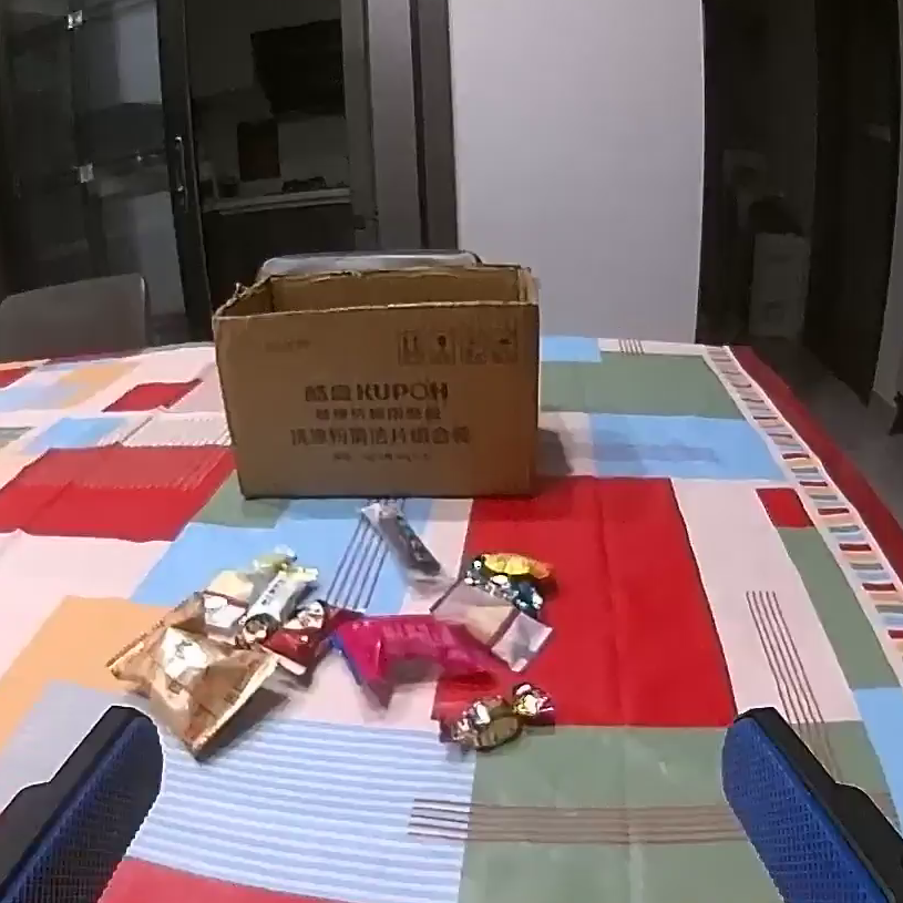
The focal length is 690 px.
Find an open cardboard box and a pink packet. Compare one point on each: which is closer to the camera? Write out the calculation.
Open cardboard box: at (383, 392), depth: about 48.0 cm
Pink packet: at (417, 648), depth: about 34.5 cm
Comparison: 34.5 < 48.0
Answer: pink packet
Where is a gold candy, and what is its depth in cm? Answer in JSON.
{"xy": [500, 715], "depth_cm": 31.1}
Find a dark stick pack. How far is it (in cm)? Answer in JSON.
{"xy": [406, 536], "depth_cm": 44.9}
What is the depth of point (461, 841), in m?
0.267
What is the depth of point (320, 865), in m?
0.257
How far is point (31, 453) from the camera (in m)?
0.658
